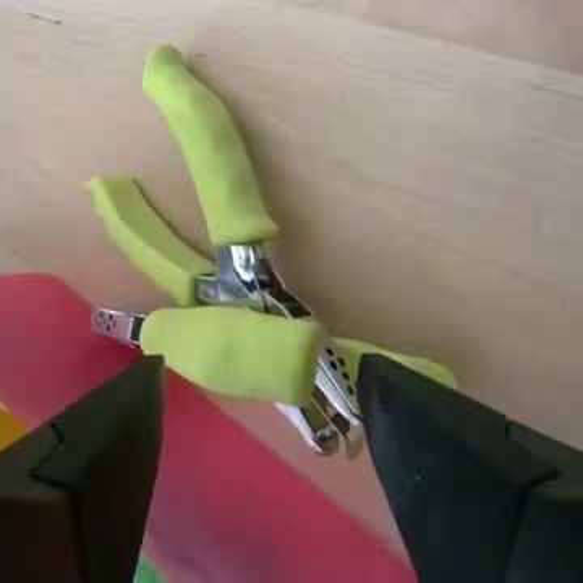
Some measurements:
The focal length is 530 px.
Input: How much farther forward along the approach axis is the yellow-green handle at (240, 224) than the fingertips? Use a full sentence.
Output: In the pointing direction, the distance still to close between the jaws and the yellow-green handle at (240, 224) is 5.5 centimeters.
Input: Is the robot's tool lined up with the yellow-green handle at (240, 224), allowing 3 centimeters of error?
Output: yes
